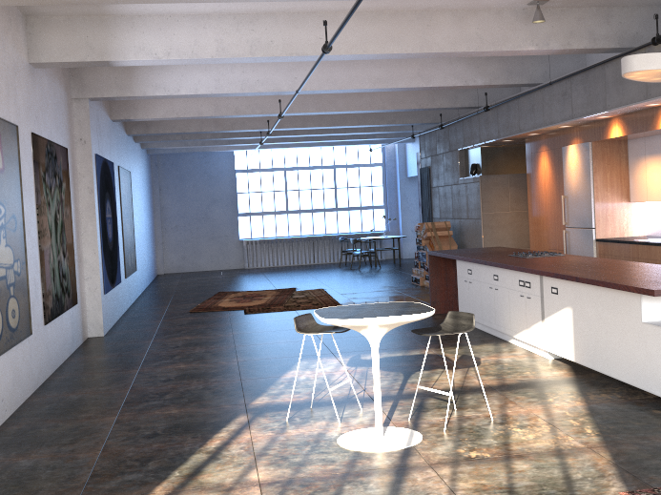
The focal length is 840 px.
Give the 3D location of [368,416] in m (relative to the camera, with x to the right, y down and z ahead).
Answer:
(0.31, 1.37, 6.84)

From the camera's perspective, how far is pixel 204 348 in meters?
10.8

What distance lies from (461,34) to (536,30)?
37.2 inches

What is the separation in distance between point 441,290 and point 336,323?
724cm

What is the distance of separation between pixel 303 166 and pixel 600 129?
14944 millimetres

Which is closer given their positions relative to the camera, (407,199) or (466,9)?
(466,9)

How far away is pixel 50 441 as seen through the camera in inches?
262

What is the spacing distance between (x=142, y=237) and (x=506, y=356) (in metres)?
13.1

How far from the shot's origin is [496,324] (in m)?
10.2

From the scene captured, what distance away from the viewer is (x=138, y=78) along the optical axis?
1230 centimetres

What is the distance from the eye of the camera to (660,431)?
5916 mm

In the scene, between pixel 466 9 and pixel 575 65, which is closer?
pixel 466 9

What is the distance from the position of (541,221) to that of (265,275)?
10.0m

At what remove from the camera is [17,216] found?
8.34 metres

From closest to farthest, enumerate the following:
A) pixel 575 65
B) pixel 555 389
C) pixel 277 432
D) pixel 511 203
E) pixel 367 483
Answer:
pixel 367 483
pixel 277 432
pixel 555 389
pixel 575 65
pixel 511 203

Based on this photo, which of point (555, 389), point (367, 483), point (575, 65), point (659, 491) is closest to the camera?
point (659, 491)

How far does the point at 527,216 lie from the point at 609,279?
8.77 metres

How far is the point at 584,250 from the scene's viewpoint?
40.5 ft

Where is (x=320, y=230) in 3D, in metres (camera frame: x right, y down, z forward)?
(-0.32, -0.53, 26.09)

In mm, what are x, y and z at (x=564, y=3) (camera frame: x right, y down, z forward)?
(2768, -2895, 9925)

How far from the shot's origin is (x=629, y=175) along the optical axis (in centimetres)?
1210

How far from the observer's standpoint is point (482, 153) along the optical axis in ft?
51.7

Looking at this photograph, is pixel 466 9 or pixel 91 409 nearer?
pixel 91 409
